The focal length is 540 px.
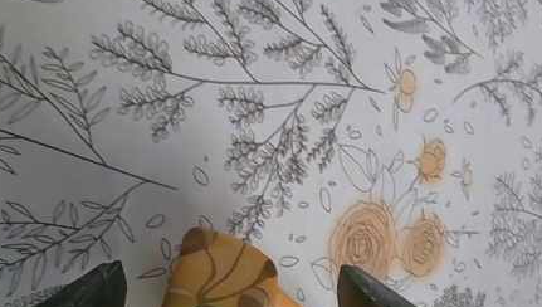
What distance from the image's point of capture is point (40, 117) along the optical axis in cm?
14.1

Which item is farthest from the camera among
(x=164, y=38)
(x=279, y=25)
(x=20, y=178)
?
(x=279, y=25)

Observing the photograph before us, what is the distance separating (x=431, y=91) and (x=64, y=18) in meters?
0.16

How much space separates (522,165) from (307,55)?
0.535 ft

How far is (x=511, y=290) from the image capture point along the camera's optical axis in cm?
30.1

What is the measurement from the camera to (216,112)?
0.17m

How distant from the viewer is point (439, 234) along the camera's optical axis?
255 mm

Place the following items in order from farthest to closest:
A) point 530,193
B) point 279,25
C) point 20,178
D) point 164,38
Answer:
point 530,193, point 279,25, point 164,38, point 20,178

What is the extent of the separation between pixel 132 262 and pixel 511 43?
0.22 m

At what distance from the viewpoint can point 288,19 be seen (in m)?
0.19

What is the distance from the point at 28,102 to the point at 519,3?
247 millimetres

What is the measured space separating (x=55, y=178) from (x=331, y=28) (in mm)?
114

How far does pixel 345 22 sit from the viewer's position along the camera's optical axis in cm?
21.0

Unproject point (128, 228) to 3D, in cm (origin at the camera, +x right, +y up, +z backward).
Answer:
(-4.2, -2.2, -15.7)

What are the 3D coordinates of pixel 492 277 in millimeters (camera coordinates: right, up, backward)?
(116, -66, -287)

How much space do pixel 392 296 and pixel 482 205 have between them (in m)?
0.18

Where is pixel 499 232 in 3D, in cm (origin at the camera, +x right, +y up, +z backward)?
(12.0, -4.2, -28.9)

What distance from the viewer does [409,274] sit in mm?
243

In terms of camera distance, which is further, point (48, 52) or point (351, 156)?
point (351, 156)

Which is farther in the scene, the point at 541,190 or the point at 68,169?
the point at 541,190

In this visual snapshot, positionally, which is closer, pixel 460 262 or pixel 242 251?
pixel 242 251

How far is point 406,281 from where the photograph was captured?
0.24 meters

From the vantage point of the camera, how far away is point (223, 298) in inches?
5.53
